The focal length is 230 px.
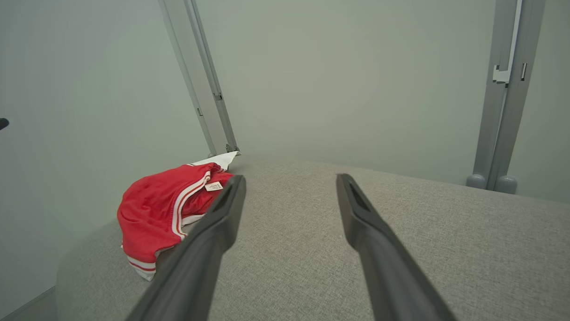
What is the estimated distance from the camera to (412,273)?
6.3 cm

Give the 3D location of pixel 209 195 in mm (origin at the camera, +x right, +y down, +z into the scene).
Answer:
(-118, 54, 365)

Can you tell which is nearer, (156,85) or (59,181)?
(59,181)

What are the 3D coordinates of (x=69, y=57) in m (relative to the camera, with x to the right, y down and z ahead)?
(-0.578, -0.276, 0.595)

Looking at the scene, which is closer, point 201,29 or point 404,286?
point 404,286

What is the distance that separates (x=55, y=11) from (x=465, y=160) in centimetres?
109.4

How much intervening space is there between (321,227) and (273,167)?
21.6cm

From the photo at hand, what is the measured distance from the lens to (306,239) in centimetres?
28.4

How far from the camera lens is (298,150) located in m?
0.80

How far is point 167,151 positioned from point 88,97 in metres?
0.26

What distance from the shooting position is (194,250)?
70 millimetres

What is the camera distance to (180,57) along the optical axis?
791mm

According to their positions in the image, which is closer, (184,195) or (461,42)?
(184,195)

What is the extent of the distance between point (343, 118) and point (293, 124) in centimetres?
17.1

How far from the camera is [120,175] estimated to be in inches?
27.44

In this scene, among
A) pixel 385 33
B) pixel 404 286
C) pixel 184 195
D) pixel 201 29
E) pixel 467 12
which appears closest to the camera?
pixel 404 286

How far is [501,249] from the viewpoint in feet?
0.72

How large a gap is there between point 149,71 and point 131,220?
0.61 m

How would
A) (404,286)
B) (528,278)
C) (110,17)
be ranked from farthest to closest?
(110,17)
(528,278)
(404,286)

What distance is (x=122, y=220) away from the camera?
0.30m

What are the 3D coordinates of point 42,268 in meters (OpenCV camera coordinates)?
(-0.644, 0.287, 0.579)

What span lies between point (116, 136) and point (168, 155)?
158 mm

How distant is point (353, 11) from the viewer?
1.763ft
